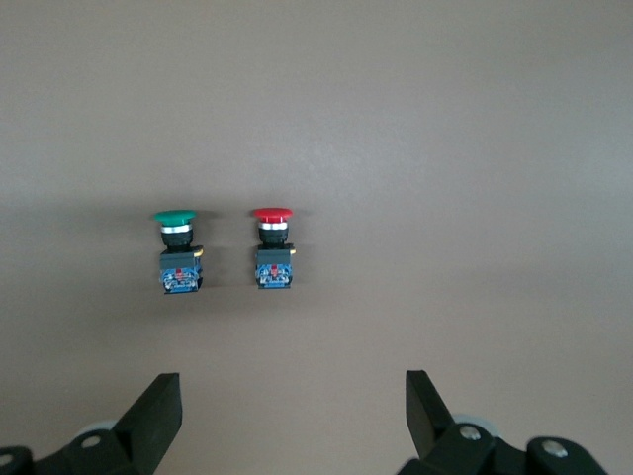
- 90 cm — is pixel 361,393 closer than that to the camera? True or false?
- true
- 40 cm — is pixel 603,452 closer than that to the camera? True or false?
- false
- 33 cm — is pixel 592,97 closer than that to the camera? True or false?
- false
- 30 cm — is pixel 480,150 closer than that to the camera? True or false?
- false
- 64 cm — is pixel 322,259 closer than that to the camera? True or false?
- true
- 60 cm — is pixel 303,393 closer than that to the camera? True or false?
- true
